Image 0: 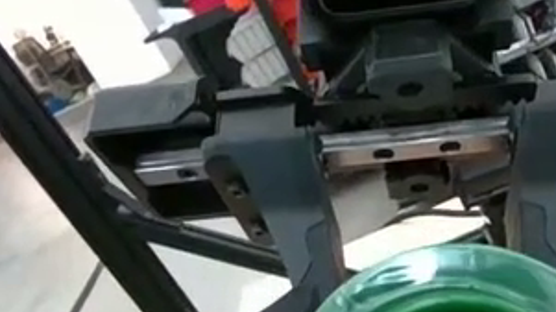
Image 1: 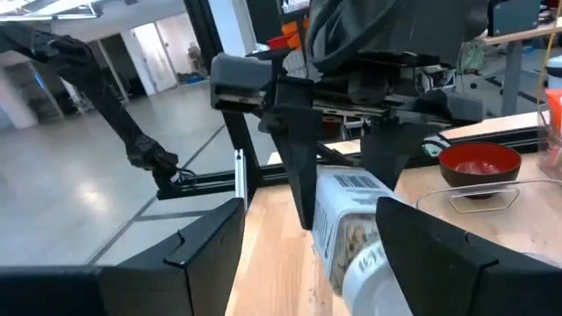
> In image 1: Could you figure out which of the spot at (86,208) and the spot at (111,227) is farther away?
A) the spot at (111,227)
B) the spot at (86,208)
B
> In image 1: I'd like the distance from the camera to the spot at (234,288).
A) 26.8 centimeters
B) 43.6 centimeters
B
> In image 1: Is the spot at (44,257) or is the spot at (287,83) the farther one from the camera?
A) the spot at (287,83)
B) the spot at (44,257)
B
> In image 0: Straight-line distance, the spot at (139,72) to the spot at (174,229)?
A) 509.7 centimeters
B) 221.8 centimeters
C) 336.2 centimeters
A
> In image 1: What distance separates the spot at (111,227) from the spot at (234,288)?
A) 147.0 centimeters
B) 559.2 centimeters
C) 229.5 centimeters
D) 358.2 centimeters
C
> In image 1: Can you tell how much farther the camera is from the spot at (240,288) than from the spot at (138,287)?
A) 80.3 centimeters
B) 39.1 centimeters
B
